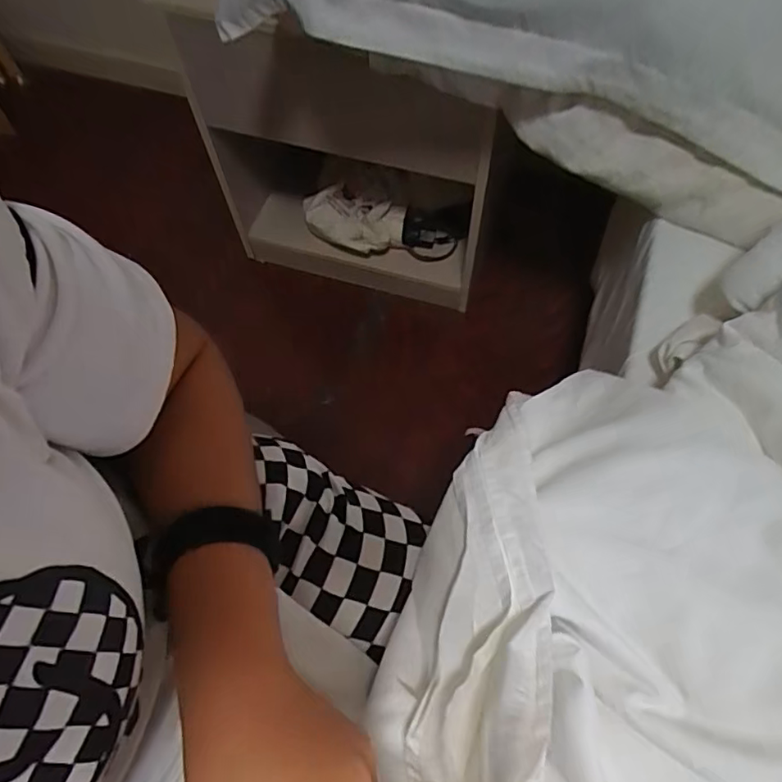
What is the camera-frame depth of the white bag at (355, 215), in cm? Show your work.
Opposite edges: (303, 202), (402, 237)
Physical size parallel to the image plane ~ 21.0 cm
Apparent size = sqrt((402 - 303)**2 + (237 - 202)**2) = 105 px
Focal length ~ 560 px
Depth = focal length * physical size / apparent size = 560 * 21.0 / 105 = 112.0 cm
